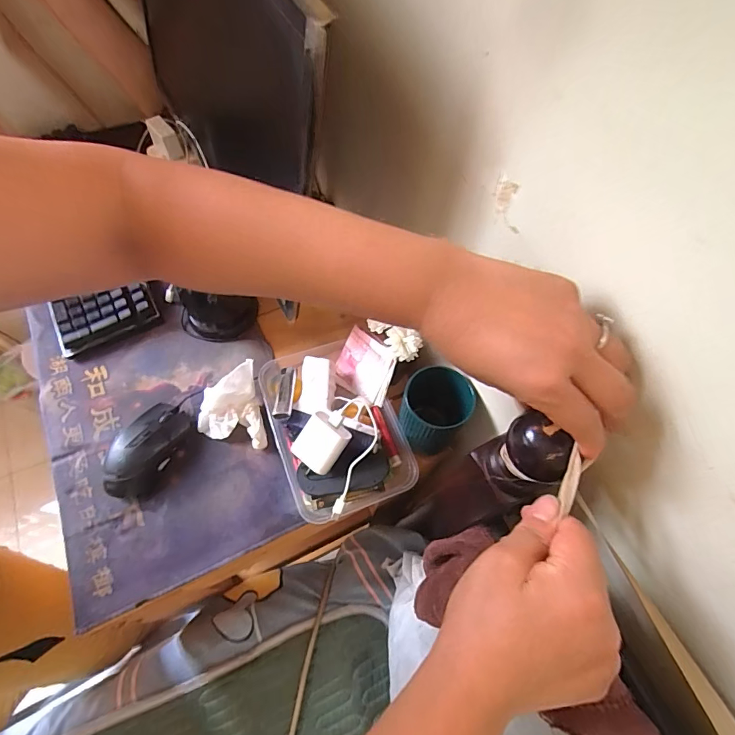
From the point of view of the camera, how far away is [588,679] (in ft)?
0.72

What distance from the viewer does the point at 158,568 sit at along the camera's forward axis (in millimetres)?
460

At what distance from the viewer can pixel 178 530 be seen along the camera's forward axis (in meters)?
0.48

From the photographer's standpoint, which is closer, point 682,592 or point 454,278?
point 454,278

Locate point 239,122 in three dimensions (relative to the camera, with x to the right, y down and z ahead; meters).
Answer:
(-0.217, -0.415, 0.716)

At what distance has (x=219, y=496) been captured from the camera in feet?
1.64

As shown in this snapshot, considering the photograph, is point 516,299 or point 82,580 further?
point 82,580

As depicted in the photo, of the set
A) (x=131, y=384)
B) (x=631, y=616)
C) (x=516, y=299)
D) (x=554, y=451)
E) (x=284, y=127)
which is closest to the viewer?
(x=516, y=299)

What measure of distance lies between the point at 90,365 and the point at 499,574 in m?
0.56

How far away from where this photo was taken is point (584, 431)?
246 mm

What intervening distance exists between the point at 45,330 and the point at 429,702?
628mm

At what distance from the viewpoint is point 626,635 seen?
0.34 metres

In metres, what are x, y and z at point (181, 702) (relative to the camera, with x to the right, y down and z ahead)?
(-0.241, 0.435, 0.550)

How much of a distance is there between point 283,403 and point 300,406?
0.082ft

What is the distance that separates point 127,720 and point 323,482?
0.42 meters

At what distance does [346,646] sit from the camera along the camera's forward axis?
58.3 centimetres

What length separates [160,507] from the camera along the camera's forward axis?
489 millimetres

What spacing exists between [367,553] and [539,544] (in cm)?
43.7

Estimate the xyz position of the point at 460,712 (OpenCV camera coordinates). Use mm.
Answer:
(45, 168, 206)

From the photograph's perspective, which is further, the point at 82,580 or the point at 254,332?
the point at 254,332

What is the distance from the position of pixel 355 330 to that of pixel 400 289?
0.928 ft

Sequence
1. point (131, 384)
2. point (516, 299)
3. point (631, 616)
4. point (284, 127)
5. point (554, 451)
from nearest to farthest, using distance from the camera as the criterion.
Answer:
point (516, 299)
point (554, 451)
point (631, 616)
point (131, 384)
point (284, 127)

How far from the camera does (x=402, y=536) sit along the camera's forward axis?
0.63 metres
